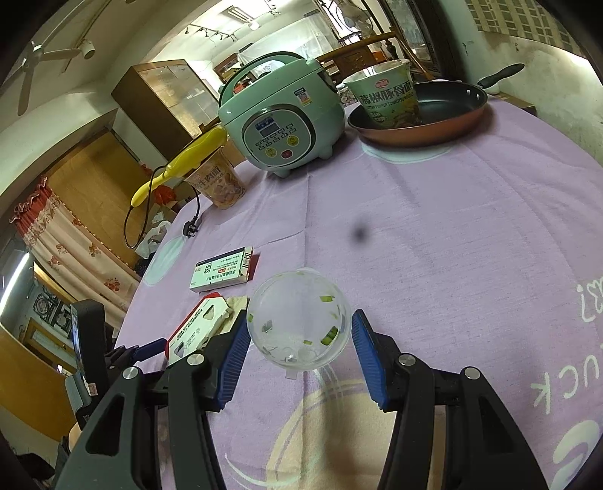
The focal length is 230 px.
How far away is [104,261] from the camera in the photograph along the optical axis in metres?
1.346

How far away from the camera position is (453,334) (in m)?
0.127

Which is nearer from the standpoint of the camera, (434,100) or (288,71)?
(288,71)

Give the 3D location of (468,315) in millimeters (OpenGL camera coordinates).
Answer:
(115, -41, -128)

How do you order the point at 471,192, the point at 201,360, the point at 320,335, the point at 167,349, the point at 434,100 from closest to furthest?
1. the point at 201,360
2. the point at 320,335
3. the point at 471,192
4. the point at 167,349
5. the point at 434,100

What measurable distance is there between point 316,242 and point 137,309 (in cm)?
46.6

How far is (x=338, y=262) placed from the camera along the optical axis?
0.734 ft

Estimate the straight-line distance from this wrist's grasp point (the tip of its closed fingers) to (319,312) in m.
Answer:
0.033

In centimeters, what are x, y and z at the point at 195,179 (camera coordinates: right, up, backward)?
(-21.9, 15.9, -42.1)

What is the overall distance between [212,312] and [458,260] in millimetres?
262

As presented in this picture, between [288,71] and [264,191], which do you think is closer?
[288,71]

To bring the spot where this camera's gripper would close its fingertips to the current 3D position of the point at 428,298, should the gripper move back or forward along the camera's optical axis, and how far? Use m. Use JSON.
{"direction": "forward", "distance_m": 0.024}

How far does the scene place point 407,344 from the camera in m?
0.142

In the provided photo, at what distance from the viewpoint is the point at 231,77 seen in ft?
1.071

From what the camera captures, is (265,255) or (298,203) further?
(298,203)

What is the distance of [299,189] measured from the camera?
0.361 metres

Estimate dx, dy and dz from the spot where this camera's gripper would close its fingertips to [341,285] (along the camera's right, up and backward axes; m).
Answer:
(0.034, 0.011, -0.076)

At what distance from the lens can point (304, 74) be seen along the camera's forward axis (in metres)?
0.282

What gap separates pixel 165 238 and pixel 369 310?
0.668 m

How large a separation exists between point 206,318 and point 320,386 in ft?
0.554

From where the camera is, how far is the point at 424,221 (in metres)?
0.196

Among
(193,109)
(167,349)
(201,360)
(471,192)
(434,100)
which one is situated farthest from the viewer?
(193,109)

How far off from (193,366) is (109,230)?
2162 millimetres

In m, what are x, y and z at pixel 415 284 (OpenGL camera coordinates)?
(0.089, -0.021, -0.166)

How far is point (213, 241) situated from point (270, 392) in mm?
318

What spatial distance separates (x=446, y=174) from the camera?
21.6 cm

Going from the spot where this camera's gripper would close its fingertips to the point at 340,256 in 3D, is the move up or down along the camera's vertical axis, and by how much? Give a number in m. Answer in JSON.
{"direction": "up", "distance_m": 0.037}
